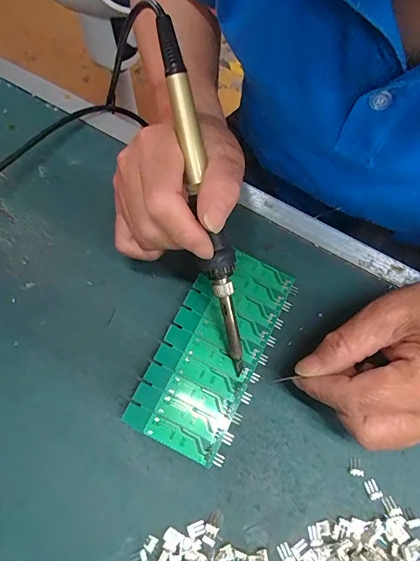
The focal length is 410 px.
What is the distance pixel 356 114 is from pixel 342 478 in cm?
23.2

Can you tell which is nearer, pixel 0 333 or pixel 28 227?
pixel 0 333

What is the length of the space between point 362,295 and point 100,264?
0.20 m

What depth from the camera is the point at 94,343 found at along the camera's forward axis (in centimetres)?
28.5

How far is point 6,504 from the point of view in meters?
0.25

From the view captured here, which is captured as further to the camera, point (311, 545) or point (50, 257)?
point (50, 257)

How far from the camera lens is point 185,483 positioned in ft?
0.84

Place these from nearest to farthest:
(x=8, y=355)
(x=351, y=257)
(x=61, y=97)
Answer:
(x=8, y=355)
(x=351, y=257)
(x=61, y=97)

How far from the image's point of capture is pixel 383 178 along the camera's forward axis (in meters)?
0.29

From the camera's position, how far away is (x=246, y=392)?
0.27 metres

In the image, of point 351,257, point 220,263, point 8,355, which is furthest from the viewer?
point 351,257

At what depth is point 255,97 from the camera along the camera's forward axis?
32.8 centimetres

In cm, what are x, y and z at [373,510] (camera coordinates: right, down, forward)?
(10.0, 14.1, 25.0)

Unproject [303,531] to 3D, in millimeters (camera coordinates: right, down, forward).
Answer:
(57, 152, 247)

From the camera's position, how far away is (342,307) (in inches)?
11.70

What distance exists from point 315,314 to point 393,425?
0.10m

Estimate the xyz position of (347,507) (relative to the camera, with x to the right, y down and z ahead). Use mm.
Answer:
(85, 140, 252)

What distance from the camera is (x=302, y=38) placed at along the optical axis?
0.859 feet

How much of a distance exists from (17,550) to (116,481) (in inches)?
2.62

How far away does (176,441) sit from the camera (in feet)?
0.84

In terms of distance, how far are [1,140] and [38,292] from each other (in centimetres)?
13.9

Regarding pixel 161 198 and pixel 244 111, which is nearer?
pixel 161 198

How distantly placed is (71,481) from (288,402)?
0.480 ft
